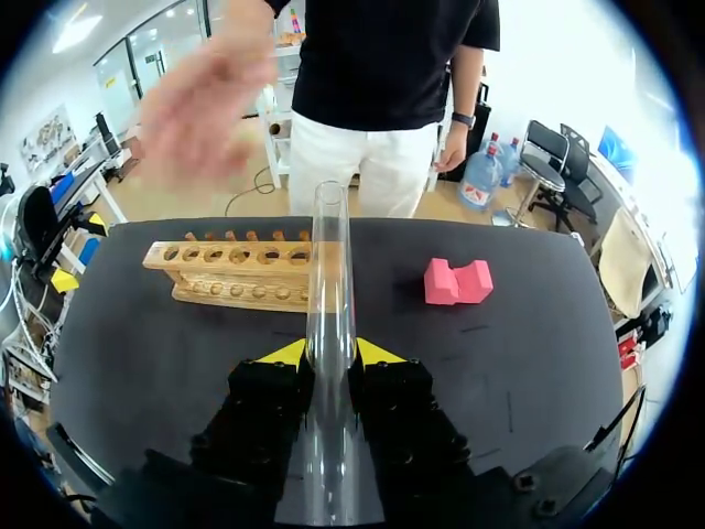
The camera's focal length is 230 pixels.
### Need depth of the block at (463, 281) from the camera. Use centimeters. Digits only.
25.9

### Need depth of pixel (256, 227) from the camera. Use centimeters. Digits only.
34.7

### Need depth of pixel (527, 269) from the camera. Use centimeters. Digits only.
29.1

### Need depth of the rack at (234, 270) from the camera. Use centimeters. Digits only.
19.8

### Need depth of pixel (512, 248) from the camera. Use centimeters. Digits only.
31.8

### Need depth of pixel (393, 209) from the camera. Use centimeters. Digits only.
58.9

